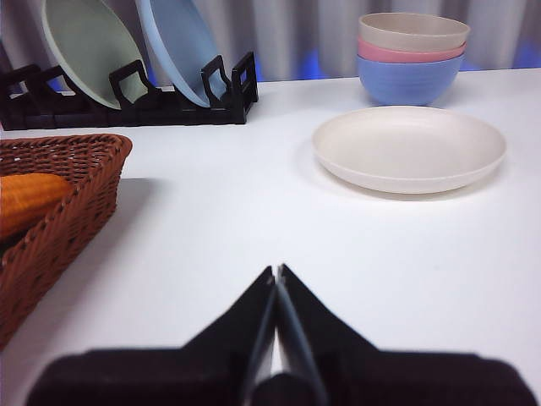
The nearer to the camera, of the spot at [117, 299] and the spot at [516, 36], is the spot at [117, 299].
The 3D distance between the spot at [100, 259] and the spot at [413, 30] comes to 0.563 m.
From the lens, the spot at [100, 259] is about 0.325 m away.
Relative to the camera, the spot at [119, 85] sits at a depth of 0.621 m.
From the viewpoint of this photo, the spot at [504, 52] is 0.700 m away.
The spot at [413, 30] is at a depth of 0.607 m.
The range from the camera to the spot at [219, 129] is 0.567 m.
